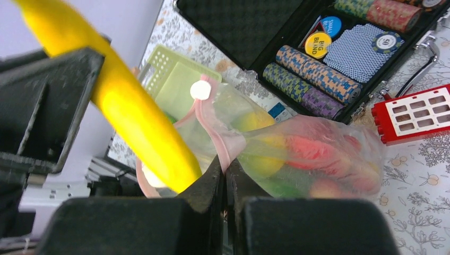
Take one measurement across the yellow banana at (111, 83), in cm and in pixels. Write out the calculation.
Actual size ≈ 3.3 cm
Edges: (91, 101), (128, 69)
Size in pixels = √((128 − 91)² + (101 − 69)²) = 49 px
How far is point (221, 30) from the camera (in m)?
0.45
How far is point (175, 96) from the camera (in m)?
0.67
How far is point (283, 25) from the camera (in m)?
0.48
